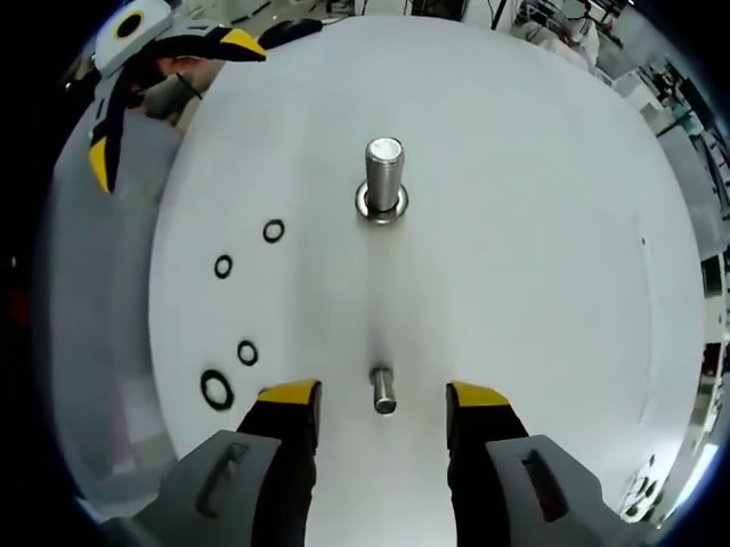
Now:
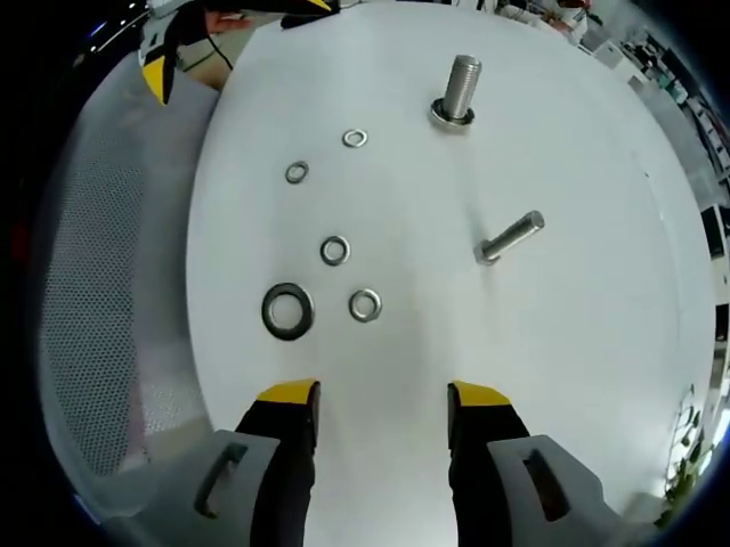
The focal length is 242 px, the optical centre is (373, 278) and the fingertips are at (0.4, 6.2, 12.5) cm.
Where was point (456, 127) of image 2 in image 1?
[384, 223]
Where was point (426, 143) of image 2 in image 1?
[349, 241]
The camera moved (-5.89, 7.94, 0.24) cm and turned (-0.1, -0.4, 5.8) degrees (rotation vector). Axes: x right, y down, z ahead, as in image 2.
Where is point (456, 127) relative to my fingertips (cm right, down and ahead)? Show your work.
Match in image 1: (384, 223)
Lens distortion: too large to triangulate
Depth by eye: about 14.7 cm
Right of the camera: about 6.2 cm
Down from the camera: about -11.3 cm
Offset = (right, down, depth) - fingertips = (6.2, -11.3, 14.7) - (0.4, 6.2, 12.5) = (5.8, -17.5, 2.2) cm
Would closing now pinch that exact spot? no
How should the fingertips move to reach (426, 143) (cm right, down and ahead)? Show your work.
Match in image 1: (349, 241)
Lens distortion: too large to triangulate
Depth by eye: about 15.9 cm
Right of the camera: about 3.9 cm
Down from the camera: about -10.3 cm
Offset = (right, down, depth) - fingertips = (3.9, -10.3, 15.9) - (0.4, 6.2, 12.5) = (3.5, -16.5, 3.4) cm
Would closing now pinch that exact spot? no
